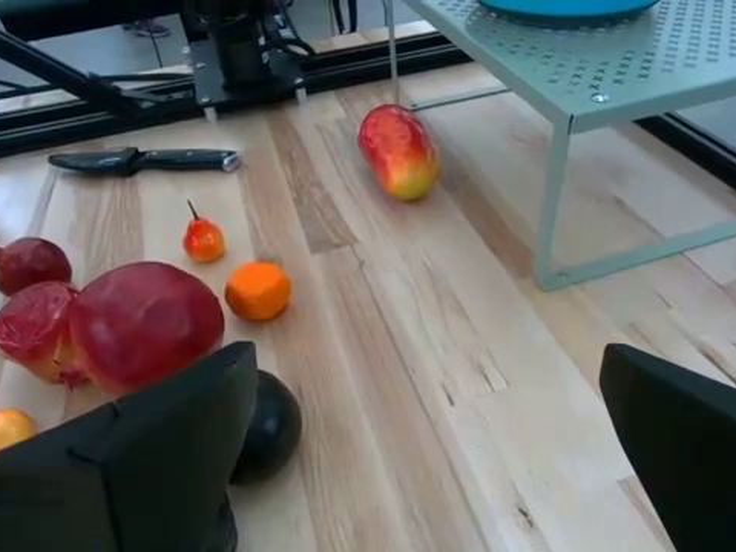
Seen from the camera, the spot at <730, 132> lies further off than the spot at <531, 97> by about 16.3 cm.
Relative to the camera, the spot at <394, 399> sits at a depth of 29.7 cm.
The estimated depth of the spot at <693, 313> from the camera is 32.2 cm.
